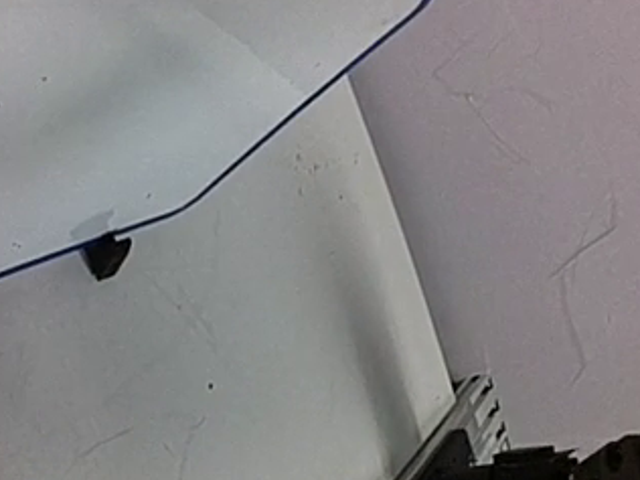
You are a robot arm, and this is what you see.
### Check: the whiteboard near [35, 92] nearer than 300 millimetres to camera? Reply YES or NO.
YES

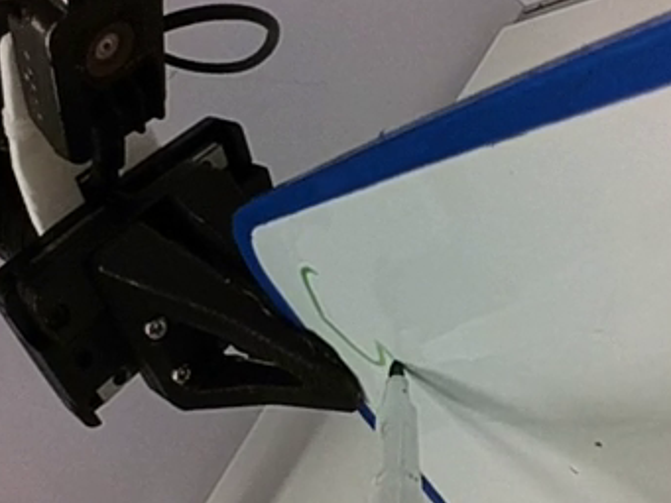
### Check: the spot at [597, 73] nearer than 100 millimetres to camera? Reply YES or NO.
YES

